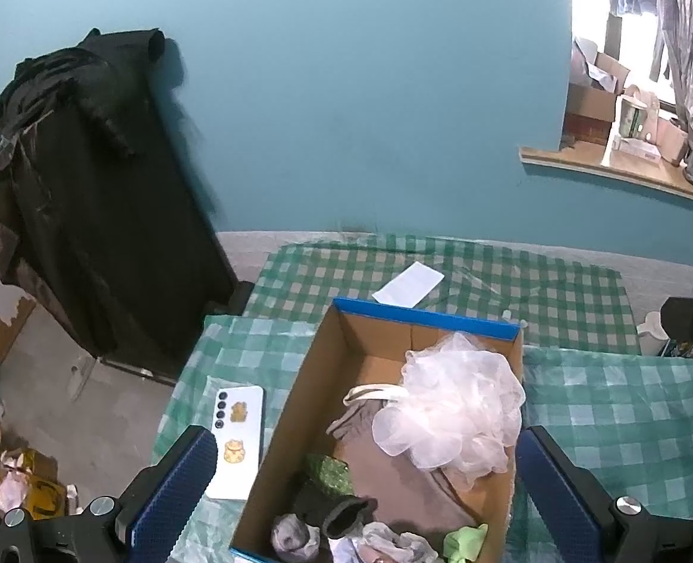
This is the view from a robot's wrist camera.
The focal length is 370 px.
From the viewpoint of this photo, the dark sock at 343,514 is 28.0 centimeters away.
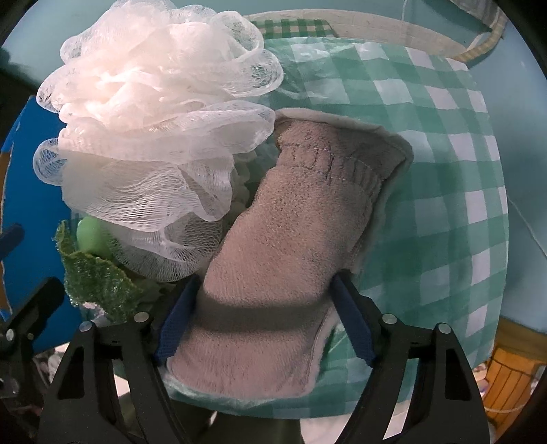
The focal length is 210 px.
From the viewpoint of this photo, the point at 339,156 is 11.0 centimeters away.
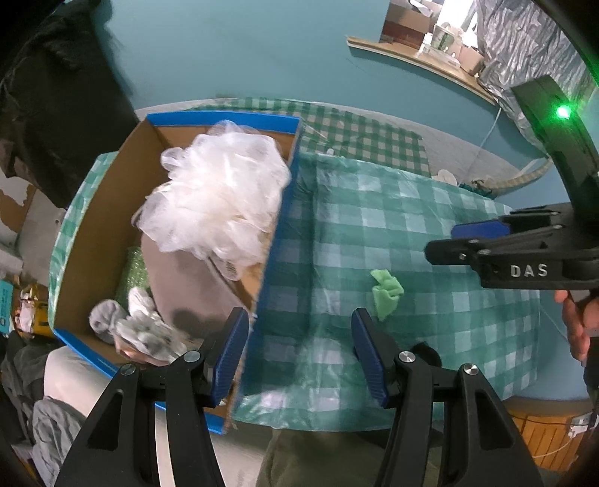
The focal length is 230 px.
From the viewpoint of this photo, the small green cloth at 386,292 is 24.9 centimeters away.
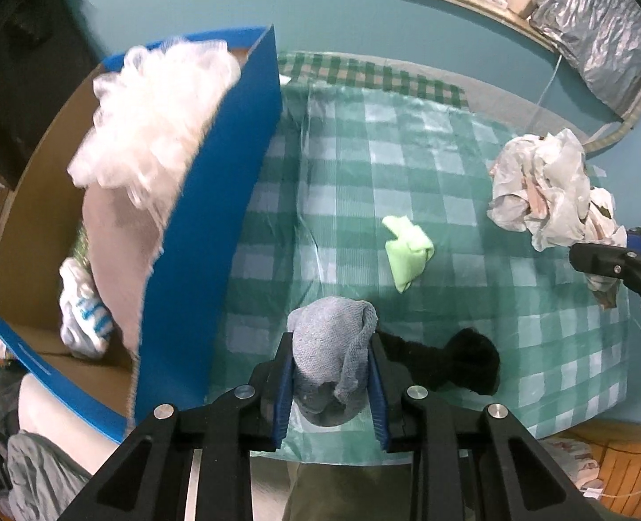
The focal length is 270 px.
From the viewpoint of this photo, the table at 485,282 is 21.7 centimeters away.
